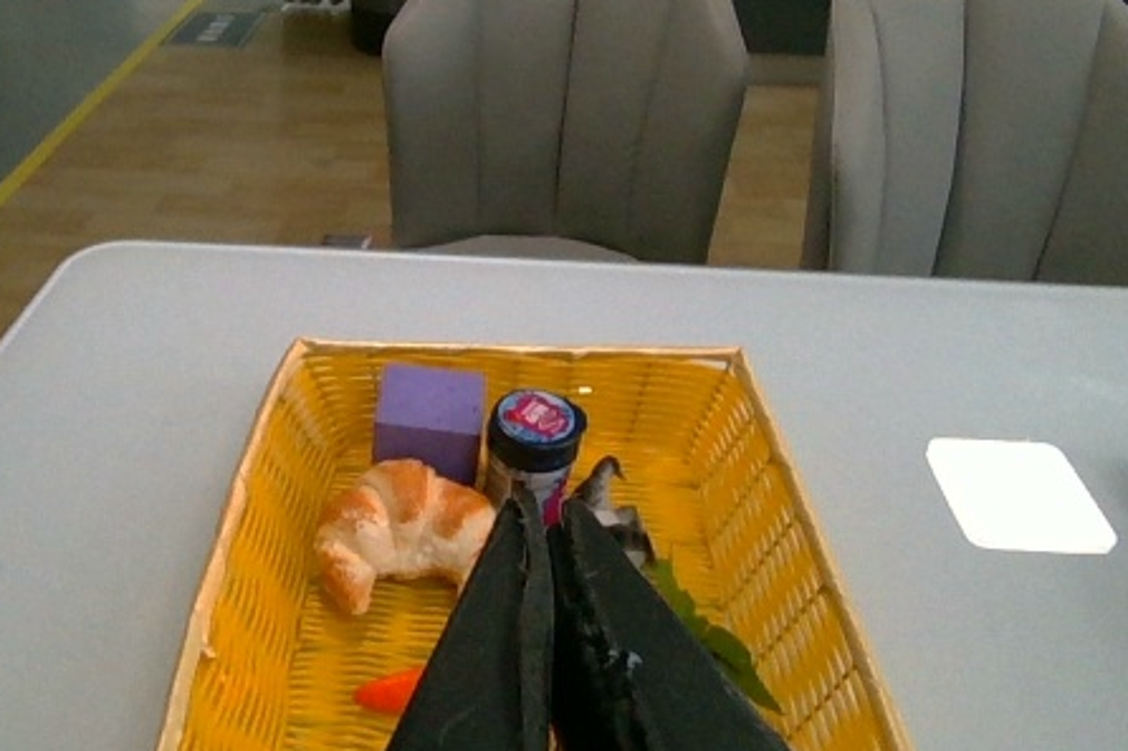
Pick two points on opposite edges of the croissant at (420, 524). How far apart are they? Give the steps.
Actual size: about 9.1 cm
Opposite edges: (318, 553), (488, 505)
Apparent size = sqrt((488 - 318)^2 + (553 - 505)^2) = 177 px
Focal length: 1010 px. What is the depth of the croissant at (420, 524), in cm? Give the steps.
Depth = focal length * actual size / apparent size = 1010 * 9.1 / 177 = 51.9 cm
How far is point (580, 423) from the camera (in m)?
0.514
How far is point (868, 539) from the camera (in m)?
0.576
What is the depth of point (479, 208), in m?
1.310
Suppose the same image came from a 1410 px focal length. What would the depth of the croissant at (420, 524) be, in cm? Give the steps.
Depth = focal length * actual size / apparent size = 1410 * 9.1 / 177 = 72.5 cm
